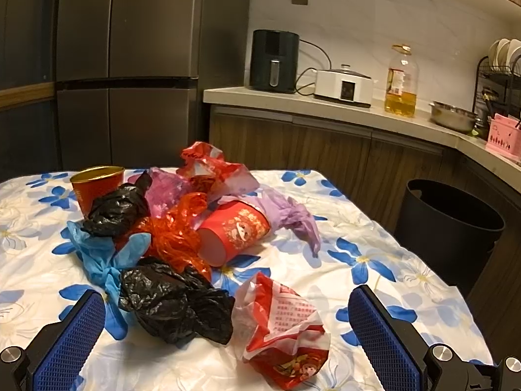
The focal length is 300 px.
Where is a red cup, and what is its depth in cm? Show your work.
Location: (234, 227)
Opposite edges: (214, 210), (242, 249)
Size in pixels = sqrt((242 - 214)^2 + (249 - 210)^2) = 48 px
Physical size ≈ 6.0 cm
Depth = focal length * physical size / size in pixels = 300 * 6.0 / 48 = 37.5 cm
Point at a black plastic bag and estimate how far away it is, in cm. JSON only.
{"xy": [174, 305], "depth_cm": 21.9}
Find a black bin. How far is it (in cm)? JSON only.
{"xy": [445, 223], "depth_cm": 37.9}
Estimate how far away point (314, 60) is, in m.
1.354
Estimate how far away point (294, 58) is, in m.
1.249
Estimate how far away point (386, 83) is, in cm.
116.7
